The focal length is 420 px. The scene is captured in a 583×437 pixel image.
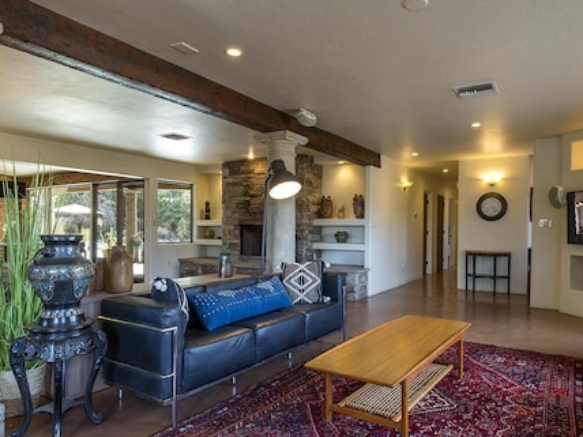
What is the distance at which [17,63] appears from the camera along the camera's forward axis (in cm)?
377

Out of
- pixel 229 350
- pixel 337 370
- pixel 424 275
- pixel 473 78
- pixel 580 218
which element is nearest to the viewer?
pixel 337 370

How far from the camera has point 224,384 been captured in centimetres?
324

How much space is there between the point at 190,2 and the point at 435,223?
9.02 m

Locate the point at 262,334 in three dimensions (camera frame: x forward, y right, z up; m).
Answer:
(3.13, -0.21, -0.88)

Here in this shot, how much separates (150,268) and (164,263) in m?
0.34

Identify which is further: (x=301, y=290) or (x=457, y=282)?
(x=457, y=282)

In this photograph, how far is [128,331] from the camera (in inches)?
106

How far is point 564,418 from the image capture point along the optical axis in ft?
7.84

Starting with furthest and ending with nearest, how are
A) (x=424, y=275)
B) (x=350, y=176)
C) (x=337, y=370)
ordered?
(x=424, y=275) > (x=350, y=176) > (x=337, y=370)

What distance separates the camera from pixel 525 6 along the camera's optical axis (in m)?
2.47

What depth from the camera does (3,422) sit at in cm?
244

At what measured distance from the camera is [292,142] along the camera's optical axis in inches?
197

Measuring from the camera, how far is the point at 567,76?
354 cm

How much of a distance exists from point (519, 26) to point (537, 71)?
36.0 inches

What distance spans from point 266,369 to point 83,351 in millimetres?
1527

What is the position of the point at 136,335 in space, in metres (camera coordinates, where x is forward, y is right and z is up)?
(2.64, -0.95, -0.73)

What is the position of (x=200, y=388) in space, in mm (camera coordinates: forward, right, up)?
(2655, -571, -1092)

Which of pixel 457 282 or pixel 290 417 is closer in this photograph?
pixel 290 417

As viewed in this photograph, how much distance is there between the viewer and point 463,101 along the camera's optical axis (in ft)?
13.9

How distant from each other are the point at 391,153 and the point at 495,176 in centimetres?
202

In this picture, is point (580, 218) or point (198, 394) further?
point (580, 218)

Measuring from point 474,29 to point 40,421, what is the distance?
374 centimetres
